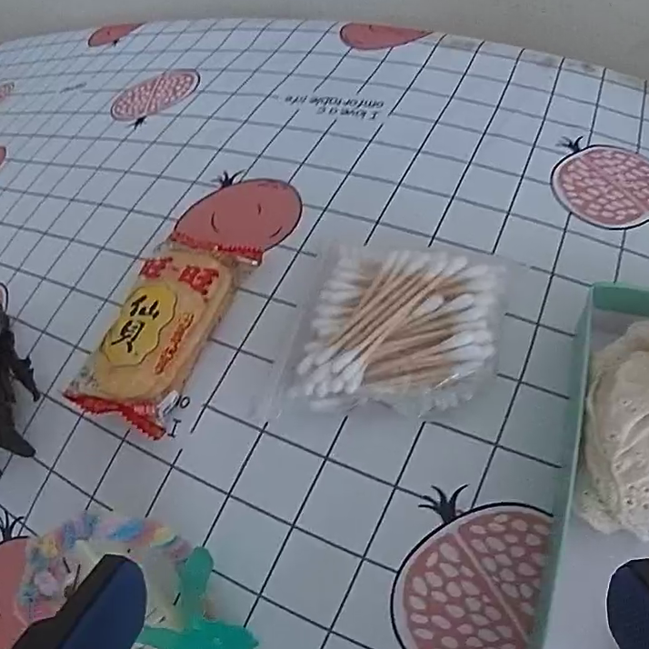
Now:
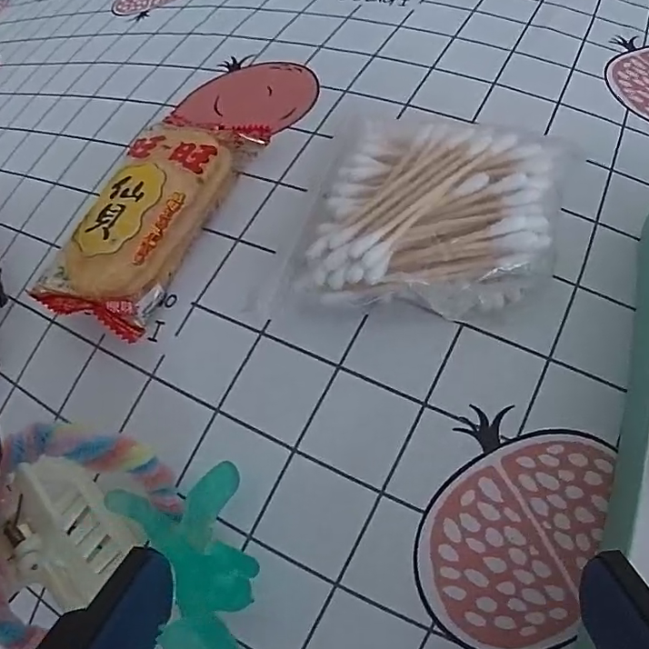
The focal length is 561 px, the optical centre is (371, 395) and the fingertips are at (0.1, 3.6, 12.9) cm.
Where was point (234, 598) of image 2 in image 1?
[250, 643]
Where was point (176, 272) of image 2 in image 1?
[188, 378]
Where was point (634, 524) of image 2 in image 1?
[554, 582]
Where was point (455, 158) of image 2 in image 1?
[416, 282]
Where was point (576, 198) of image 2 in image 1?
[521, 303]
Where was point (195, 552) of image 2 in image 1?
[215, 608]
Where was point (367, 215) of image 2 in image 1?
[345, 335]
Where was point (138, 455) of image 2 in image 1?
[165, 534]
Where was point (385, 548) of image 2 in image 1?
[367, 601]
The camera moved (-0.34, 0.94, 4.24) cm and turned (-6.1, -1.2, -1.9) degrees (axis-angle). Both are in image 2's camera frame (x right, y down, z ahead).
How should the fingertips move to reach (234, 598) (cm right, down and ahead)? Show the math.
In image 1: (250, 643)
Lens distortion: too large to triangulate
Depth ≈ 14.2 cm
Right of the camera ≈ -3.7 cm
Down from the camera ≈ 5.5 cm
From the fingertips = (right, down, depth) - fingertips = (-3.7, 5.5, 14.2) - (0.1, 3.6, 12.9) = (-3.8, 1.9, 1.3) cm
Between the fingers? no
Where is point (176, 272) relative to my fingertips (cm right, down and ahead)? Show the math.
In image 1: (188, 378)
Lens distortion: too large to triangulate
Depth ≈ 19.2 cm
Right of the camera ≈ -7.1 cm
Down from the camera ≈ -4.5 cm
From the fingertips = (right, down, depth) - fingertips = (-7.1, -4.5, 19.2) - (0.1, 3.6, 12.9) = (-7.2, -8.1, 6.3) cm
Between the fingers? no
